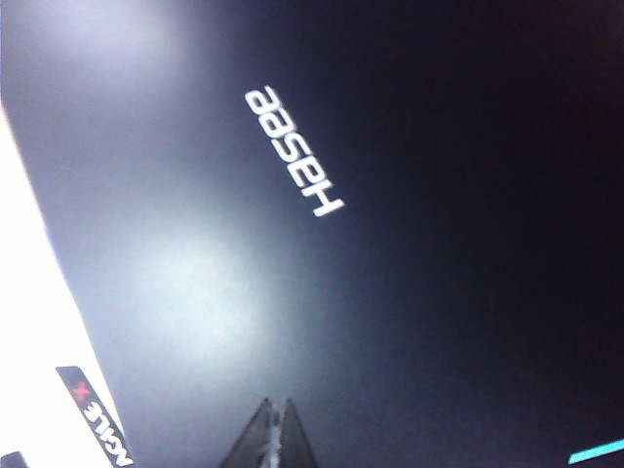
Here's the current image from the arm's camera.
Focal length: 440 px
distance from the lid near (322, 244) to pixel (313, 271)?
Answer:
1.4 centimetres
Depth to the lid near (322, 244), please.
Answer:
21.2 centimetres
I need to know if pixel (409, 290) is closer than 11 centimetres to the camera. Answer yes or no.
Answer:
no
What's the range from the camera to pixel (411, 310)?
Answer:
20.6 centimetres
